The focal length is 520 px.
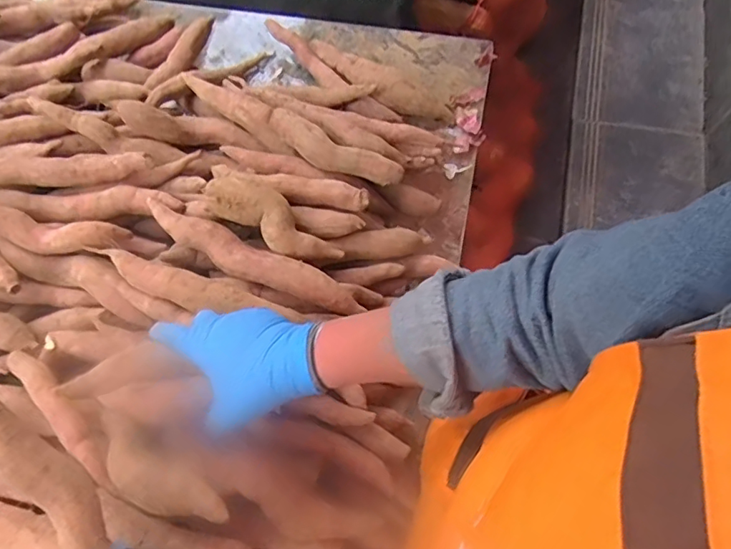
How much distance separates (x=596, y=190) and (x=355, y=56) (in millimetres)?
956

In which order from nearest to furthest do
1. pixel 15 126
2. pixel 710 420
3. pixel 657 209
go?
pixel 710 420, pixel 15 126, pixel 657 209

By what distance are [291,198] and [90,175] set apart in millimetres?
237

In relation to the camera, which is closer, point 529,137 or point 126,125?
point 126,125

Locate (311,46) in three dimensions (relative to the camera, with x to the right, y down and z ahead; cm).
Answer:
(-8.1, -33.8, 77.4)

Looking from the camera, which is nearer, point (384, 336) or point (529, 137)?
point (384, 336)

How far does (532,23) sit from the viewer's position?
4.383 ft

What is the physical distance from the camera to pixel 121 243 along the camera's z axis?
0.59 metres

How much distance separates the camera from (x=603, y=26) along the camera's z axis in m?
1.57

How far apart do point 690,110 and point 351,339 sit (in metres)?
1.56

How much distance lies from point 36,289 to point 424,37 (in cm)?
61.9

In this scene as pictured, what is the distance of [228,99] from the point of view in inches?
26.33

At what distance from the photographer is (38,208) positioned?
1.974 feet

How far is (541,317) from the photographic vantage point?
0.34 m

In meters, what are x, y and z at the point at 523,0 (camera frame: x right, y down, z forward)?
(0.358, -0.622, 1.186)

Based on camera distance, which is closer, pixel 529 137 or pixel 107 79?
pixel 107 79

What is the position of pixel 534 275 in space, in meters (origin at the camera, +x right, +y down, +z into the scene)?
(0.115, 0.001, 0.357)

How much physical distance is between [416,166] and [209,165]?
0.26 metres

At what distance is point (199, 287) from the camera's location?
21.05 inches

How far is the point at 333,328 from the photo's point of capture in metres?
0.41

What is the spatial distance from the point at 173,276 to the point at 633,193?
4.330ft

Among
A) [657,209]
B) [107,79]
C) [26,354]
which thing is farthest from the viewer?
[657,209]

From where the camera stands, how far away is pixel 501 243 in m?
1.30
